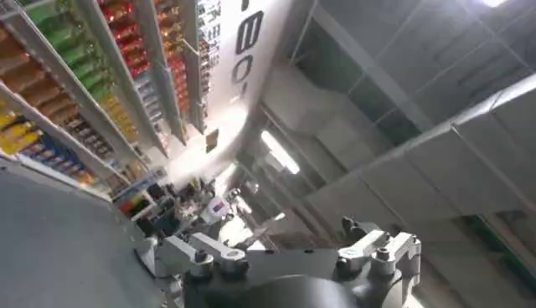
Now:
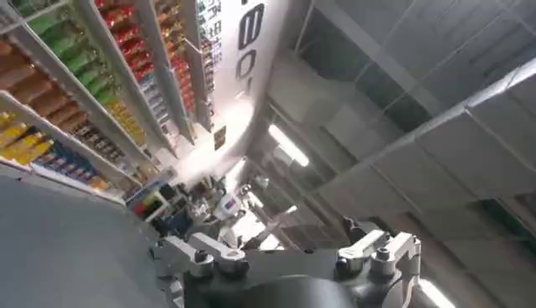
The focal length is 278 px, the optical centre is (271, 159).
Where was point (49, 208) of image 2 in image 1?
[32, 200]
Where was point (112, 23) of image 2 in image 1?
[111, 18]
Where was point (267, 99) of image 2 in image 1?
[261, 105]
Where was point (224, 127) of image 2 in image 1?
[216, 130]
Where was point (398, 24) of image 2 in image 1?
[392, 40]
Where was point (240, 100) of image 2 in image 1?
[235, 105]
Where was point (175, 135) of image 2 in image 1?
[167, 134]
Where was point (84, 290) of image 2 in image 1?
[62, 285]
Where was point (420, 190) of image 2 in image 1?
[406, 203]
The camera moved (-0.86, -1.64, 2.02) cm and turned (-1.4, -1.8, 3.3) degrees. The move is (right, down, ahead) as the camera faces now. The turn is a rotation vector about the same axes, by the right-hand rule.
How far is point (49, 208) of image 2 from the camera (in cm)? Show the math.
Same point in image 1: (32, 200)
Lens distortion: small
Without the rotation = (32, 200) rotated by (1.4, 1.8, -3.3) degrees = (50, 205)
Parallax in y = 205 - 208 = -3 px, too small to triangulate
Depth ~ 196.7 cm
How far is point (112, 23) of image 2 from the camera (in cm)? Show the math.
Same point in image 1: (111, 18)
Lens distortion: small
Without the rotation = (111, 18) rotated by (1.4, 1.8, -3.3) degrees = (113, 21)
Parallax in y = 21 - 23 = -2 px, too small to triangulate
Depth ~ 147.2 cm
